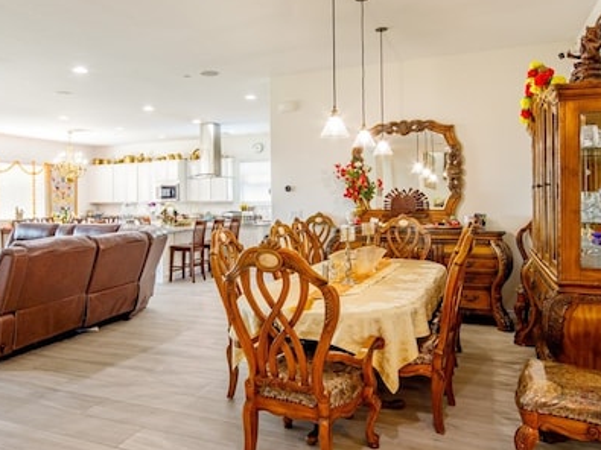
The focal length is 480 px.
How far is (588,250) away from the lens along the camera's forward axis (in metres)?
2.76

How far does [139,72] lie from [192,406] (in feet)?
13.3

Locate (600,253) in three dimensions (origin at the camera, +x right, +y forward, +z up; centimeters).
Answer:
(164, 275, -15)

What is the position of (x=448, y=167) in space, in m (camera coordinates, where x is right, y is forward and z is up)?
(1.58, 5.26, 0.62)

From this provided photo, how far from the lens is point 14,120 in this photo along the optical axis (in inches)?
322

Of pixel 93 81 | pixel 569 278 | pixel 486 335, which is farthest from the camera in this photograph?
pixel 93 81

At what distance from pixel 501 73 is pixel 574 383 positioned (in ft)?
12.5

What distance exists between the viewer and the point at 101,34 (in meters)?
4.19

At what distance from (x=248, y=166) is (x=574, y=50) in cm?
704

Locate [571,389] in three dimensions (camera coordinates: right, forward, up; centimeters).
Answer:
(111, 208, -68)

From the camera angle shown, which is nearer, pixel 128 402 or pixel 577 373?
pixel 577 373

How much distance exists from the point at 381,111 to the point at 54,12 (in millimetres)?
3474

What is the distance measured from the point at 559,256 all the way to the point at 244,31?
3.11 m

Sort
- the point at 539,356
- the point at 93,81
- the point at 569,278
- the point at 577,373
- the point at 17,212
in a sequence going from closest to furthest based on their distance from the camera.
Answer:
the point at 577,373 < the point at 569,278 < the point at 539,356 < the point at 93,81 < the point at 17,212

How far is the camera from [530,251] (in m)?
4.43

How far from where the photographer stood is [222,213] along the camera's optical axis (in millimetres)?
10629

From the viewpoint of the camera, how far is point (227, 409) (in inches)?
115

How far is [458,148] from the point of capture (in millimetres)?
5210

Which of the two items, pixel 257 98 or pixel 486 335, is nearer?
pixel 486 335

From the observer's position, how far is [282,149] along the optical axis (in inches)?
234

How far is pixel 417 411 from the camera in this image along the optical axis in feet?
9.63

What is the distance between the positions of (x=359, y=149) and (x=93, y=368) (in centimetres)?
361

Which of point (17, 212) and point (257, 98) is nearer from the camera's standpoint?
point (257, 98)
